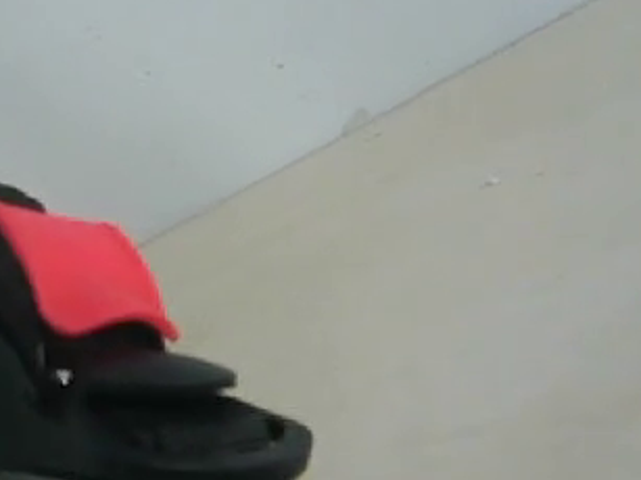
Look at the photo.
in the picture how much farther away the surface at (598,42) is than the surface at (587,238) 7.6 cm
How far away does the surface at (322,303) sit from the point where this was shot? 58.1 cm
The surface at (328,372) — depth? 54.8 cm
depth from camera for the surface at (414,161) 60.7 cm
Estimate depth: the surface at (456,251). 54.5 cm
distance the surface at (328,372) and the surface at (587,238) 14.9 cm
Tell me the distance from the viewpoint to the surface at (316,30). 58.9 cm
